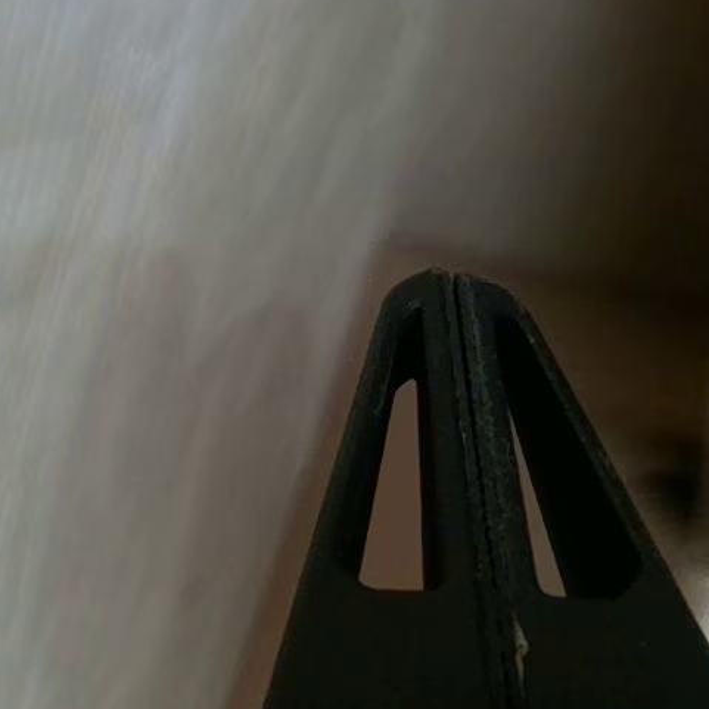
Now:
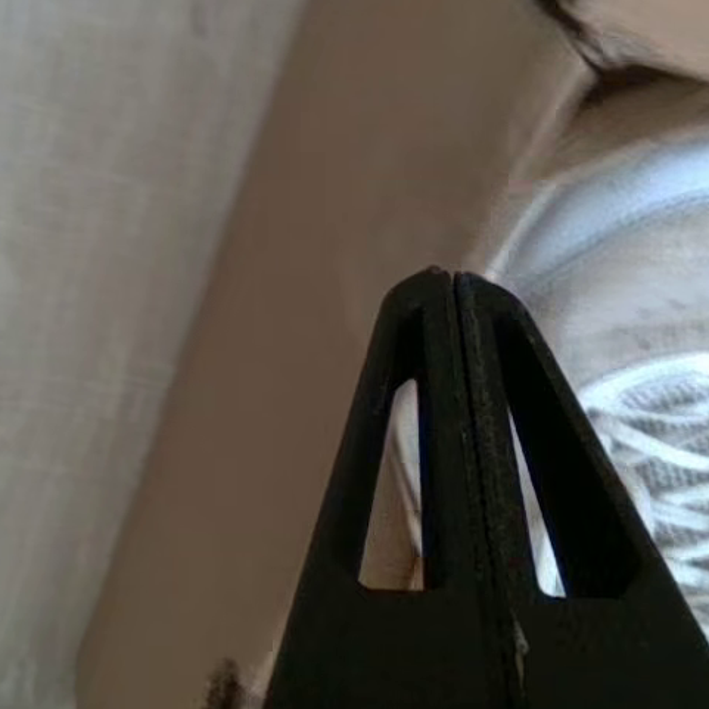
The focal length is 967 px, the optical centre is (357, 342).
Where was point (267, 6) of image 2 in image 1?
[266, 533]
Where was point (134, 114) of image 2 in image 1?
[137, 637]
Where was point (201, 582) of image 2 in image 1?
out of view
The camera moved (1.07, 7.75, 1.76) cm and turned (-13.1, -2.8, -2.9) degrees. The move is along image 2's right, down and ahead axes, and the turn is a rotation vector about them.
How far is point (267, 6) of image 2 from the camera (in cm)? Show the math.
Same point in image 1: (266, 533)
Lens distortion: small
With the camera's turn undone = (266, 533) rotated by (13.1, 2.8, 2.9) degrees = (311, 306)
Parallax in y = 306 − 6 = 300 px
Pixels from centre = 306 − 342 = -36 px
Depth = (focal length × move down − pixels from centre × move ahead) ÷ parallax = (967 × 7.75 − (-36) × 1.76) ÷ 300 = (7494.25 − (-63.36)) ÷ 300 = 7557.61 ÷ 300 = 25.2 cm
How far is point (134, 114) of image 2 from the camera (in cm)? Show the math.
Same point in image 1: (137, 637)
Lens distortion: small
With the camera's turn undone = (137, 637) rotated by (13.1, 2.8, 2.9) degrees = (186, 396)
Parallax in y = 396 − 114 = 282 px
Pixels from centre = 396 − 342 = 54 px
Depth = (focal length × move down − pixels from centre × move ahead) ÷ parallax = (967 × 7.75 − 54 × 1.76) ÷ 282 = (7494.25 − 95.04) ÷ 282 = 7399.21 ÷ 282 = 26.2 cm
